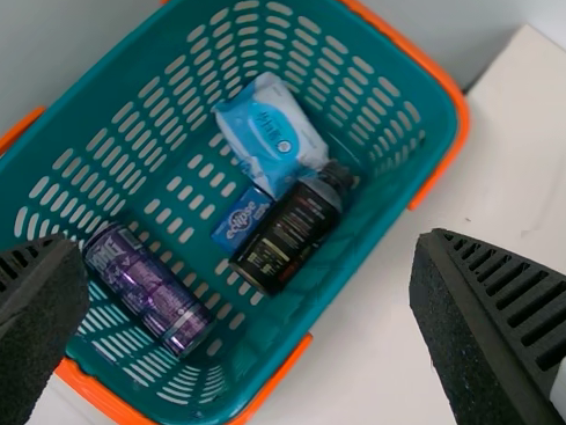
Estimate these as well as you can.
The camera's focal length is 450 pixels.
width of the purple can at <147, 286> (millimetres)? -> It measures about 55 mm.
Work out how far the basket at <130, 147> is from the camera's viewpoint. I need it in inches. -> Somewhere near 17.8 in.
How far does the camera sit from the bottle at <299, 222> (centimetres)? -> About 47.6 cm.
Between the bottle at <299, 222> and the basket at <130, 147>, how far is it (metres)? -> Straight line: 0.188 m.
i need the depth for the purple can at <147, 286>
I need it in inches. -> I'd say 17.9 in.
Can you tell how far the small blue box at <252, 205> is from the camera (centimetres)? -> The camera is 52.0 cm from the small blue box at <252, 205>.
